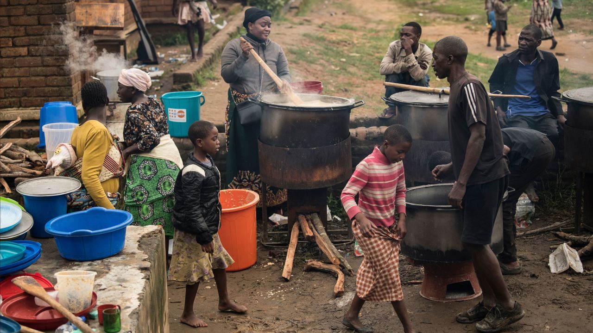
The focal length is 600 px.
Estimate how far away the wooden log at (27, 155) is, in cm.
631.2
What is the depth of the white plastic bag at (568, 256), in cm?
504.7
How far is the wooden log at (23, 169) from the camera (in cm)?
589.5
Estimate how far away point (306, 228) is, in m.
5.55
